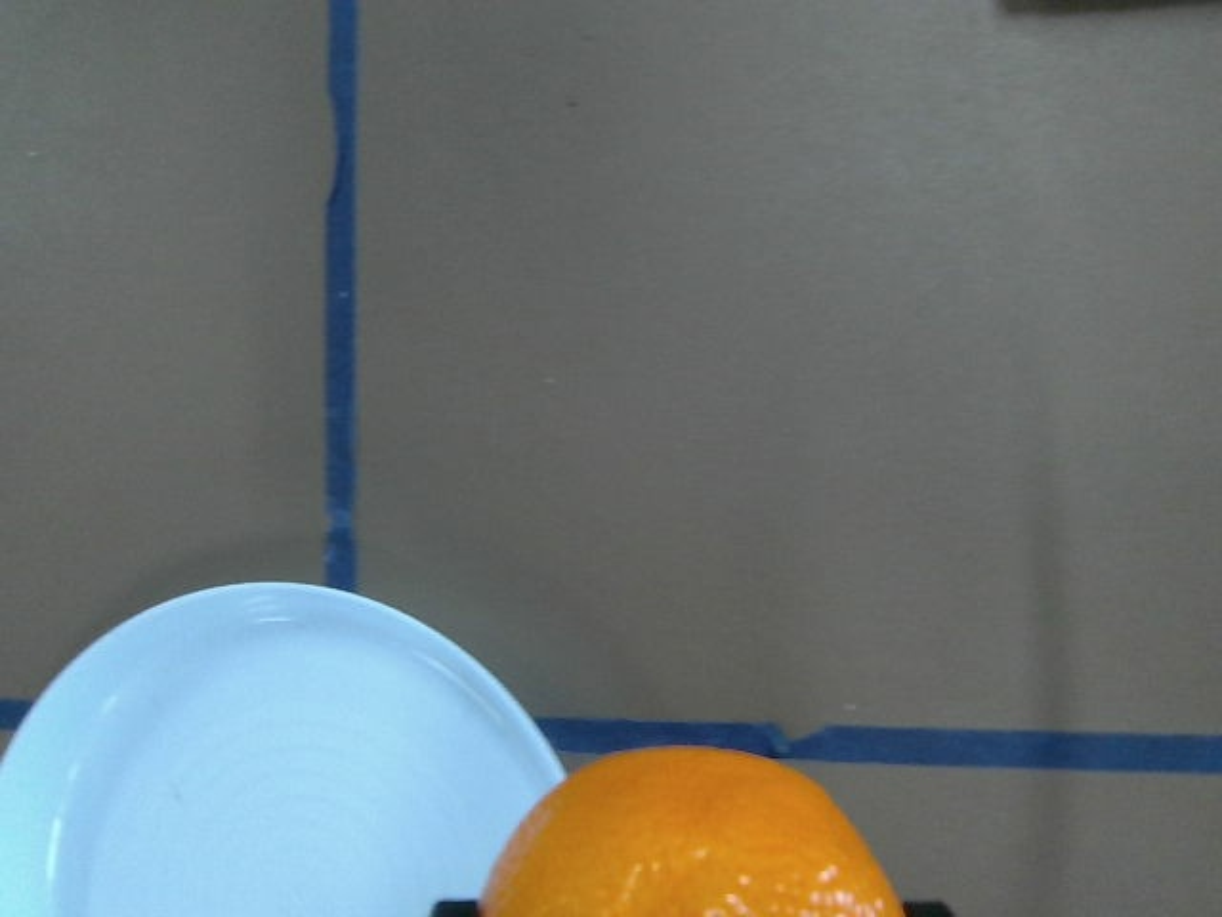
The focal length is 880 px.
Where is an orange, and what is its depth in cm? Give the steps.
Pixel: (655, 831)
Endpoints: (516, 831), (856, 831)
Span in the image = 856 - 516 = 340 px
Real span: about 6.0 cm
Depth = focal length * real span / span in the image = 880 * 6.0 / 340 = 15.5 cm
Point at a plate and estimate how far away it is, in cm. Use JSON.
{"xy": [264, 749], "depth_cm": 26.1}
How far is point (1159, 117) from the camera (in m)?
0.246
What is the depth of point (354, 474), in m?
0.271
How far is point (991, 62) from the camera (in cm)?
25.4
